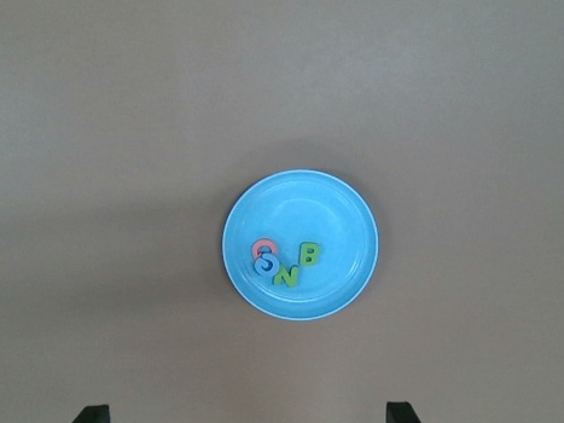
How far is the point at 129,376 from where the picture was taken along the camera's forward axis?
0.65 m

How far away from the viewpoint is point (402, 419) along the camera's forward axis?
5.11 inches

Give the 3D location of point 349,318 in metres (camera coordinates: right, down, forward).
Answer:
(0.093, 0.147, 0.634)

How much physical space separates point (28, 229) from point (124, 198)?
13.8 centimetres

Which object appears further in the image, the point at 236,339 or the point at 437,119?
the point at 236,339

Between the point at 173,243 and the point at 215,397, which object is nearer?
the point at 173,243

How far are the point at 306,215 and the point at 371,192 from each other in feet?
0.29

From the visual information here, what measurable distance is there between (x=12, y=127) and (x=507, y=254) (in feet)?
2.16

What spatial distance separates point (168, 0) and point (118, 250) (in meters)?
0.32

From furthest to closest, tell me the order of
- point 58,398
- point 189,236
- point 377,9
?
point 58,398 → point 189,236 → point 377,9

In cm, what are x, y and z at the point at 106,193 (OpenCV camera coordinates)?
(-22.6, -2.2, 60.4)

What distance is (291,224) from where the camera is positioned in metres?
0.61

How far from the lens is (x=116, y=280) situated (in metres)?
0.62

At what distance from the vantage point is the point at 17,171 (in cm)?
59.8

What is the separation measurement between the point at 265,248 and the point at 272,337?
131 mm

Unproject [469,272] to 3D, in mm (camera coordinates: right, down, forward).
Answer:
(251, 82, 623)

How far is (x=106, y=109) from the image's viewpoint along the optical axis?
58.4cm

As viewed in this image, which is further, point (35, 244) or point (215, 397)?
point (215, 397)

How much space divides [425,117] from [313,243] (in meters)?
0.21

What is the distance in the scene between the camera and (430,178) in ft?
1.97

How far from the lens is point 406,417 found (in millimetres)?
129

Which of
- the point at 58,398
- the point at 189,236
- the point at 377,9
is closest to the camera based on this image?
the point at 377,9

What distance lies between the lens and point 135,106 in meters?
0.58
